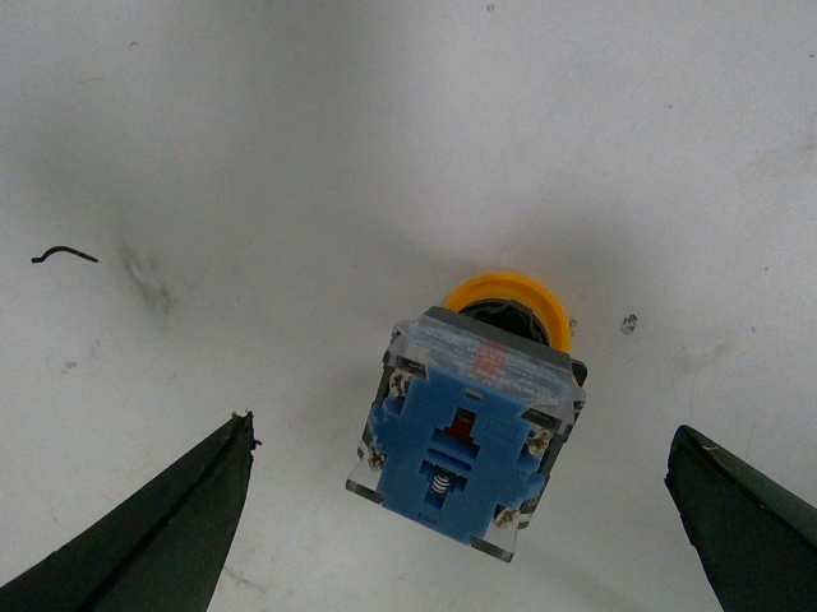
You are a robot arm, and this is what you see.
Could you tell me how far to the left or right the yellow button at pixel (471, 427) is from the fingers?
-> Right by 0.002 metres
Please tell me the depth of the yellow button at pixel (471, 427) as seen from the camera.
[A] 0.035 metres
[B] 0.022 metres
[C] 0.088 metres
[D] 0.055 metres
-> C
